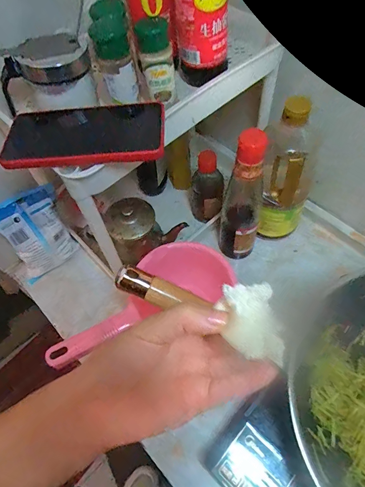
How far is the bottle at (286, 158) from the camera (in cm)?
50.9
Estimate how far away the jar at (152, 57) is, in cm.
36.5
